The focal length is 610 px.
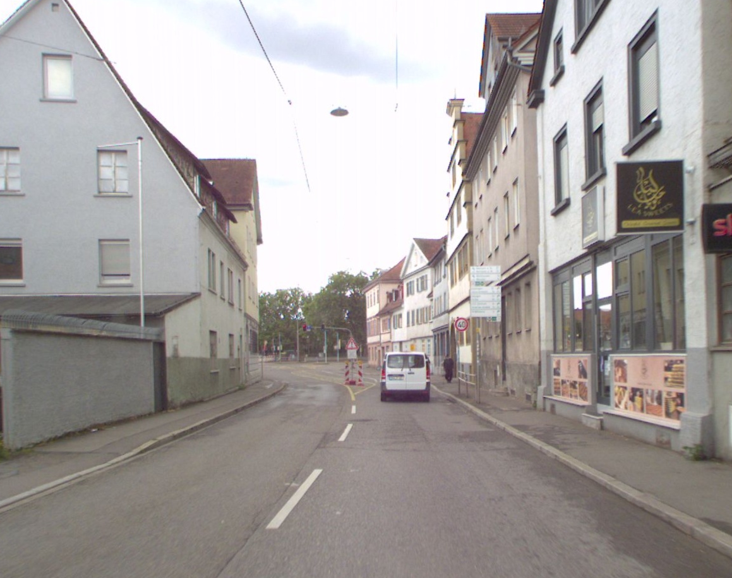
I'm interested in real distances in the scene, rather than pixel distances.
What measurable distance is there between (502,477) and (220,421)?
1111 centimetres

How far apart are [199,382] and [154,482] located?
1434 centimetres

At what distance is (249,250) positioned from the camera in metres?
40.1

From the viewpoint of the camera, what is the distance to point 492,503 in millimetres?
6346

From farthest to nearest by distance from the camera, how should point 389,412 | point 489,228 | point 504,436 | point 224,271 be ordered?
point 224,271, point 489,228, point 389,412, point 504,436

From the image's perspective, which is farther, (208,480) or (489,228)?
(489,228)

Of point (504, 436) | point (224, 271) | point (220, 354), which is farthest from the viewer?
point (224, 271)

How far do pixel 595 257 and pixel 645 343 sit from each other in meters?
3.07

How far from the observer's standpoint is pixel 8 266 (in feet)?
85.9

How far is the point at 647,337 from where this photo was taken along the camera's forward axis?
1036 centimetres

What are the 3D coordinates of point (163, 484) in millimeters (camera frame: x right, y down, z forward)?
(-2683, 2561, 7986)

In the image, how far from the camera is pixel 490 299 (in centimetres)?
2025

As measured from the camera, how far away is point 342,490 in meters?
7.10

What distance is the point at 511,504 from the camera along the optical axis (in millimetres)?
6348

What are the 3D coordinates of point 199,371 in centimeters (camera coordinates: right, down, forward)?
(-602, 301, 2217)

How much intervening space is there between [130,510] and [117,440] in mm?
6208

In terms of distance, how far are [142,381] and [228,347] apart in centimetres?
1296

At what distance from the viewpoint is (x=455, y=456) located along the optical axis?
955 cm

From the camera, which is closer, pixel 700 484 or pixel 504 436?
pixel 700 484

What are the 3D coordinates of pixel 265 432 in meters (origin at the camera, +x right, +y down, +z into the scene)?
(-2.26, 3.21, 13.64)

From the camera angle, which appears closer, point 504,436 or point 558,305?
point 504,436

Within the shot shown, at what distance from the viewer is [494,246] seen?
23.4m

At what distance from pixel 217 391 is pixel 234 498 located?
63.8 feet
